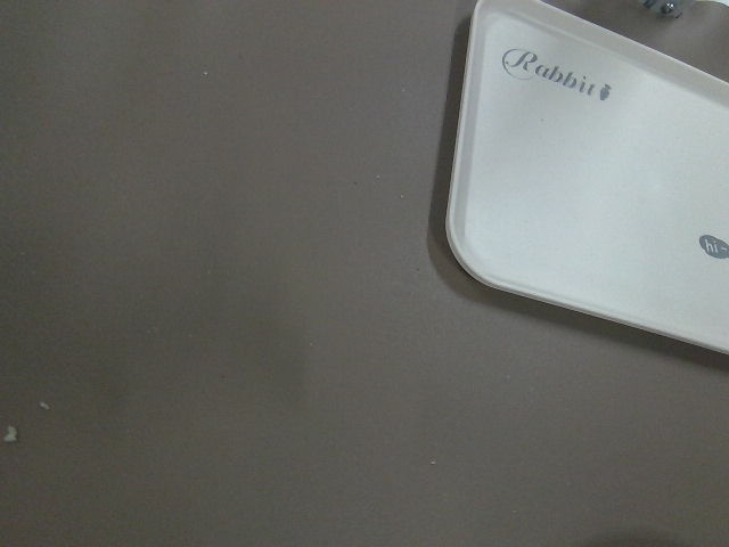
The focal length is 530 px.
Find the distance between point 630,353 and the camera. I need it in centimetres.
about 31.5 cm

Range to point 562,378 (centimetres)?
about 29.6 cm

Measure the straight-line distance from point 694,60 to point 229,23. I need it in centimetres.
about 36.4 cm

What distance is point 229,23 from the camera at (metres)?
about 0.305 m

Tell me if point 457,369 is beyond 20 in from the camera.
nope

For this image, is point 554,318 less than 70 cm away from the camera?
yep

